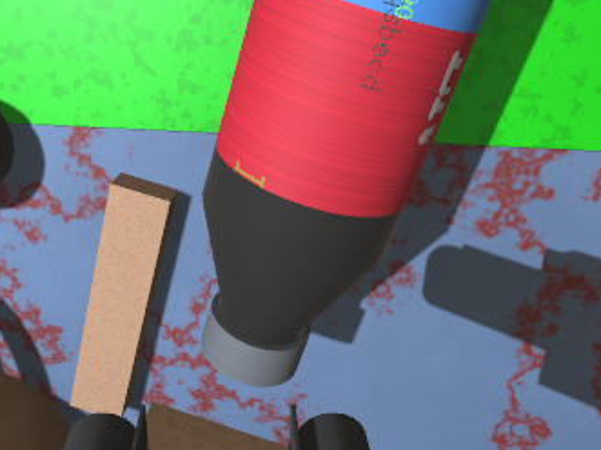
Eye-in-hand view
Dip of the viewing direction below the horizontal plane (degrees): 64
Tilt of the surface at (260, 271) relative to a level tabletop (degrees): 26
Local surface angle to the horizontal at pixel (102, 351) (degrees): 0
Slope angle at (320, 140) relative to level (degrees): 3
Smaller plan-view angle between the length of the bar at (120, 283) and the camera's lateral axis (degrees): 74
